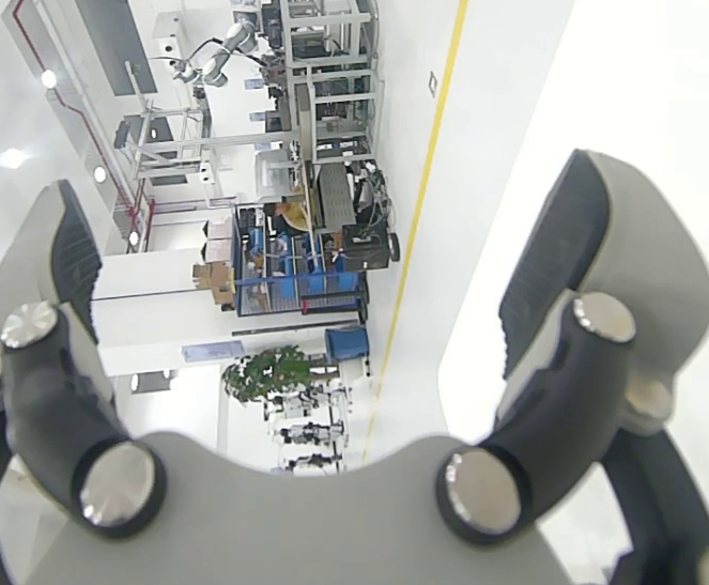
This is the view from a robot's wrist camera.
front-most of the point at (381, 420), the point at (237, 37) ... The point at (237, 37)
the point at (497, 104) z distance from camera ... 1.96 metres
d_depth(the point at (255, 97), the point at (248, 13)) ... 0.74 metres
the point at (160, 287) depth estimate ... 6.25 metres
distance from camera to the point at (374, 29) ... 3.76 metres
